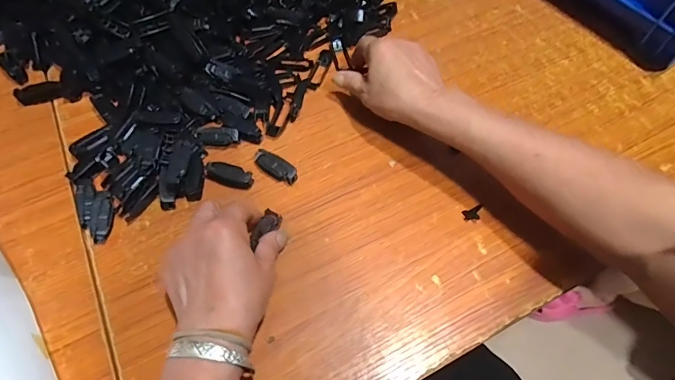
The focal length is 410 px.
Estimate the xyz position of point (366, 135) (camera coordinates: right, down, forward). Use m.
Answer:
(0.033, -0.061, 0.455)

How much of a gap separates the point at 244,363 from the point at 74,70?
38.4 cm

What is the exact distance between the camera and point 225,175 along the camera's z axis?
0.407 meters

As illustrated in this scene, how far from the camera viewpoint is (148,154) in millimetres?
400

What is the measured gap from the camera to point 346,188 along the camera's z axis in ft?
1.384

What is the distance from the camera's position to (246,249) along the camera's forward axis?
12.62 inches

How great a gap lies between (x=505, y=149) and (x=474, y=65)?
205 millimetres

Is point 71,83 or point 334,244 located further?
point 71,83

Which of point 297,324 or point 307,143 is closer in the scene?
point 297,324

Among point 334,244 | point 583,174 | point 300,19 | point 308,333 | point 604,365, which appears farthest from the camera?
point 604,365

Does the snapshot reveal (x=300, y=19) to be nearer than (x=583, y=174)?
No

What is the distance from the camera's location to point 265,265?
328 millimetres

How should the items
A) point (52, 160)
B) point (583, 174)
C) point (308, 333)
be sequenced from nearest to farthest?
point (583, 174) → point (308, 333) → point (52, 160)

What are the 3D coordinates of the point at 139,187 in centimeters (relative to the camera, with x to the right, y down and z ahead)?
(-19.4, -0.3, 39.7)

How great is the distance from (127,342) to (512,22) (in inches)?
22.54

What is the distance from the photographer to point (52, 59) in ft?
1.606

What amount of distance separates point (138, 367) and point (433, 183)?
1.054 feet

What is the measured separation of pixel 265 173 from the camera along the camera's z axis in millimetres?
424

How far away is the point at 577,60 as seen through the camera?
50.5 centimetres

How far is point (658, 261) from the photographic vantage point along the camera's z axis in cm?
28.1

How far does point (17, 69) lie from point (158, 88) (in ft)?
0.603

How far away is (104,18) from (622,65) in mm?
611

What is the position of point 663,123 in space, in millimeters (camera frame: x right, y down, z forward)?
(368, -76, 459)
